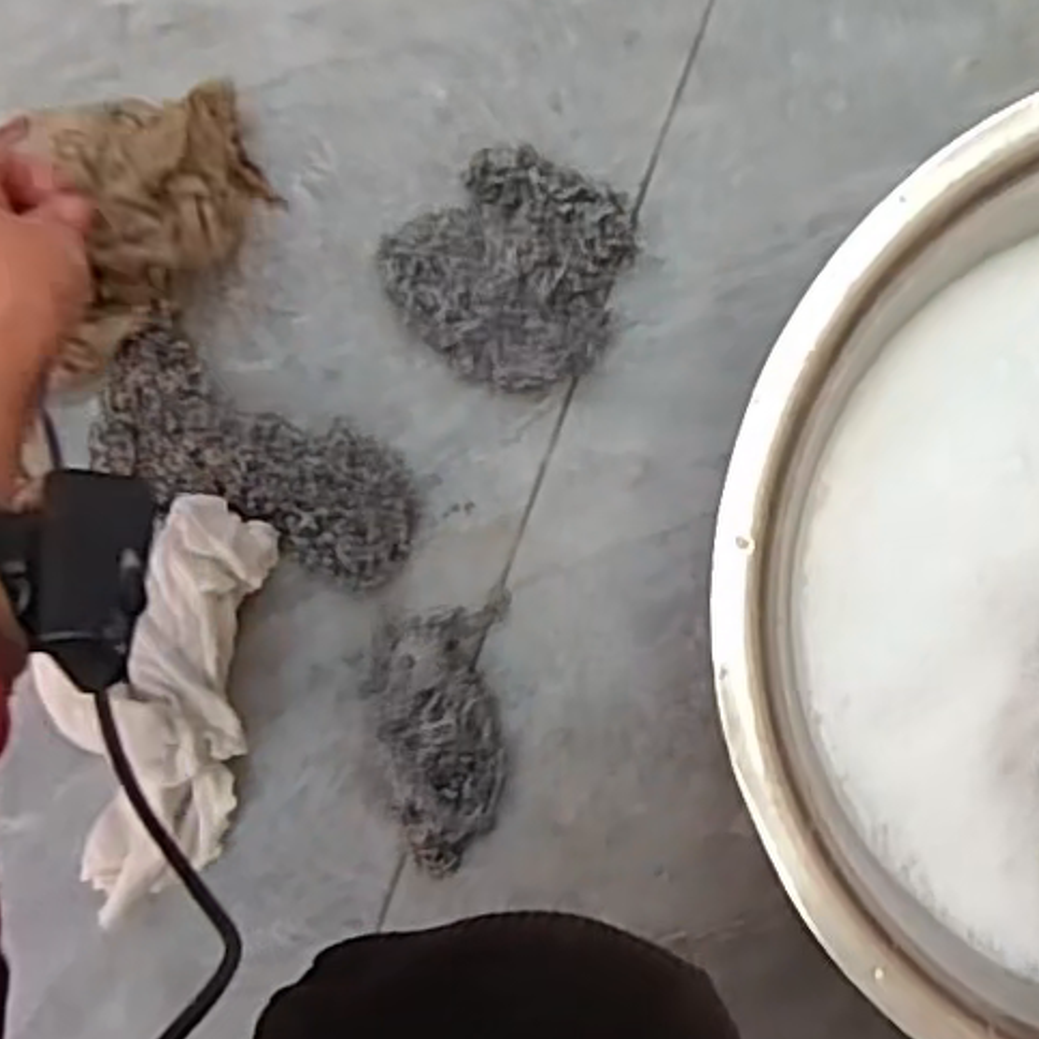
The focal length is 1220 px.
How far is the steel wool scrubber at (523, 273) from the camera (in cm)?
58.0
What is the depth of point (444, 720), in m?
0.568
